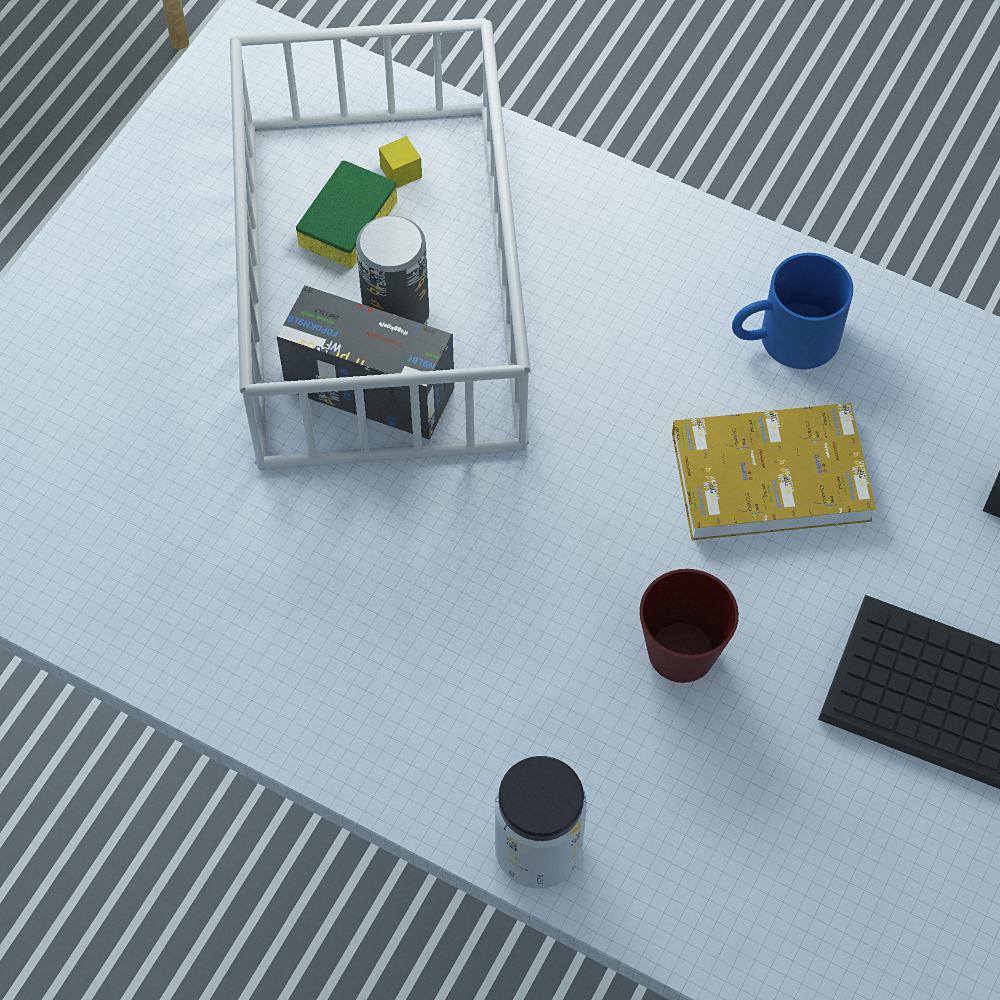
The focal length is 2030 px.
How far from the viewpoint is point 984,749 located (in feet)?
5.850

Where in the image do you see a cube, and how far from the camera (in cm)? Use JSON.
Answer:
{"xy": [400, 161], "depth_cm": 207.9}

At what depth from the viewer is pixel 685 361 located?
2.000 metres

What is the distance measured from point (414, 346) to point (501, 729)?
367mm

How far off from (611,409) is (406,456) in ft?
0.675

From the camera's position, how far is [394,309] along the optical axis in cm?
196.1

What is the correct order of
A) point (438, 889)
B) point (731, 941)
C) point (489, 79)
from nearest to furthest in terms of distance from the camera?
point (731, 941) → point (489, 79) → point (438, 889)

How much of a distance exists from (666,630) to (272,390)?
1.370 feet

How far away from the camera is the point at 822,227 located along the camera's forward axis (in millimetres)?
2965

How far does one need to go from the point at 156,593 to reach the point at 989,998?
0.816 m

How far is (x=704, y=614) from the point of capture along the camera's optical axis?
72.23 inches

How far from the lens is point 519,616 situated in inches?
73.40

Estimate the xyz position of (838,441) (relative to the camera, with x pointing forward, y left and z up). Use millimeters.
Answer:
(1927, -321, 55)

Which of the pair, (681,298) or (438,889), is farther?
(438,889)

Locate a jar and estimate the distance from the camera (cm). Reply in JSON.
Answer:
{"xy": [539, 822], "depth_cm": 163.2}

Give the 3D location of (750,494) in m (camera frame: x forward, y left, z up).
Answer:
(1.899, -0.234, 0.005)

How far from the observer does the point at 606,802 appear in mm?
1777

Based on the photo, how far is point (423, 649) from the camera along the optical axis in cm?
184.8

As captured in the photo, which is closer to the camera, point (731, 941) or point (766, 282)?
point (731, 941)
